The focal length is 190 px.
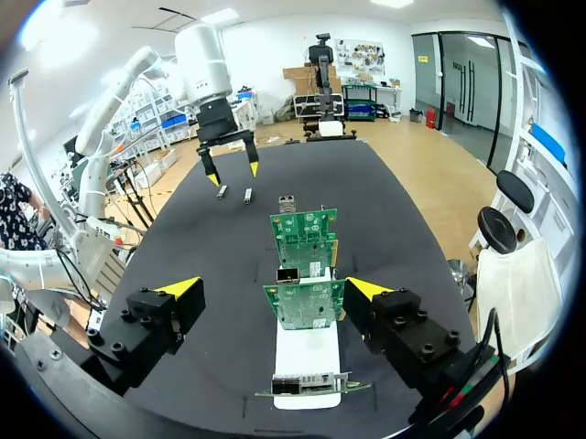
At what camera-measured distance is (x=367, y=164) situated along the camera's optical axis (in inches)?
20.42

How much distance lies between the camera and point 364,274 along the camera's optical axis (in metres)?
0.271

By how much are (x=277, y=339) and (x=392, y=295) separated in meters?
0.201

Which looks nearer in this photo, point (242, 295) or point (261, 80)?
point (242, 295)

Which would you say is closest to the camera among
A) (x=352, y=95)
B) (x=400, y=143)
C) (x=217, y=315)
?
(x=217, y=315)

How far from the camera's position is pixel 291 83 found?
10.609ft

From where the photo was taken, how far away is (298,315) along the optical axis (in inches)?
6.58

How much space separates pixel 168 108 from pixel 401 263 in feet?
16.459

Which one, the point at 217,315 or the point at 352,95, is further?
the point at 352,95

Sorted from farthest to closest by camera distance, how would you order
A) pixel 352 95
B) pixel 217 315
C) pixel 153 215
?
pixel 352 95, pixel 153 215, pixel 217 315

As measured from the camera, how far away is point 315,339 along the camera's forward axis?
0.206 m

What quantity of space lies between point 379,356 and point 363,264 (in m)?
0.151

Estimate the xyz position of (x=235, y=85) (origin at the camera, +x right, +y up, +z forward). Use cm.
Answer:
(-91.6, 260.7, 323.4)

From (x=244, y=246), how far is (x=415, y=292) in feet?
1.011

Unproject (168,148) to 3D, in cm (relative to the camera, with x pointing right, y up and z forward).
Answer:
(-261.5, 150.6, 375.9)

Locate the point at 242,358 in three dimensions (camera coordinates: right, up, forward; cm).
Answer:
(-5.1, -19.4, 19.9)

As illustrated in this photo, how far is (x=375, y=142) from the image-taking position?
243.8cm

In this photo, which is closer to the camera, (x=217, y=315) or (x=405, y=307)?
(x=405, y=307)

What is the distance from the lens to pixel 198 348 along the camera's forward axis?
211 mm

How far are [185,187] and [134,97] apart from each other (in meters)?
4.952

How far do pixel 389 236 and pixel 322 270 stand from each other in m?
0.163

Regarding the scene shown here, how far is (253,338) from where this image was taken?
22.2 cm

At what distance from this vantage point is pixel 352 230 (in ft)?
1.129
